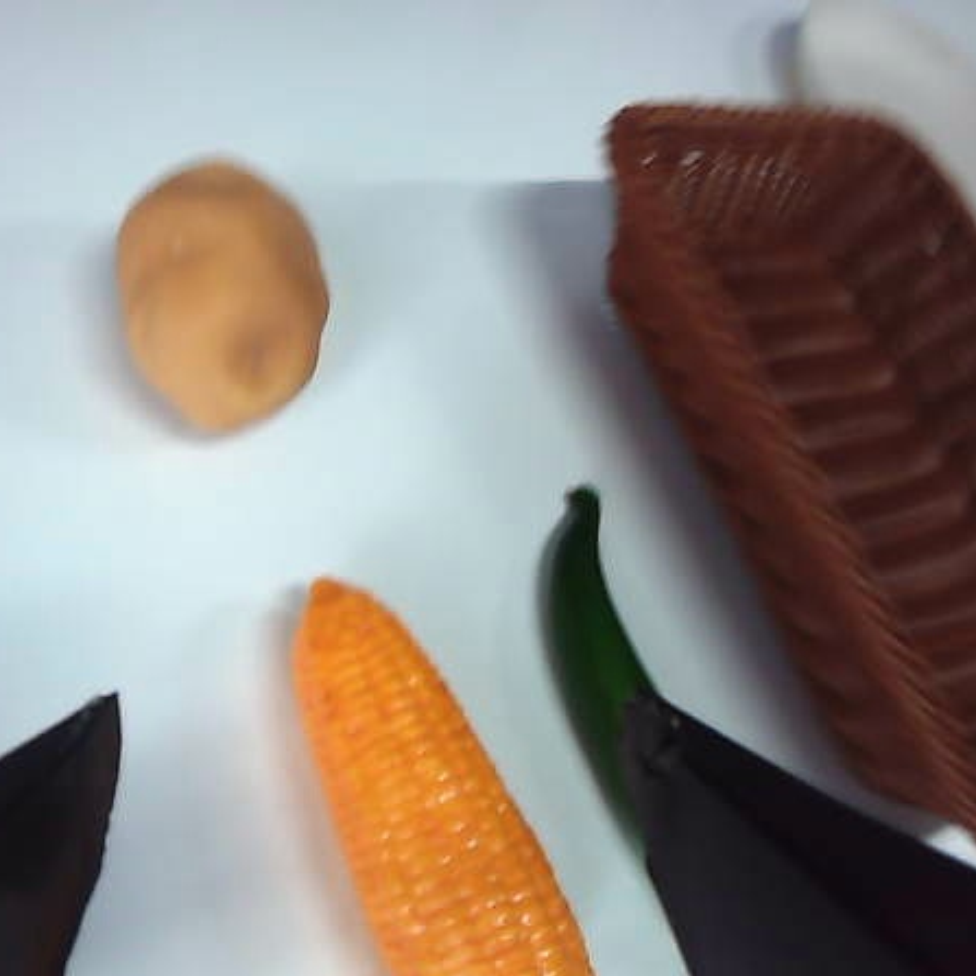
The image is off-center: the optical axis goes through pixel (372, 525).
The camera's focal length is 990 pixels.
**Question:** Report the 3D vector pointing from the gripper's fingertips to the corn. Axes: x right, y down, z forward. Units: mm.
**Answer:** (15, 45, 103)

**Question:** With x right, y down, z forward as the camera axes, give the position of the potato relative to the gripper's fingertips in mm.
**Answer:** (-42, -94, 150)

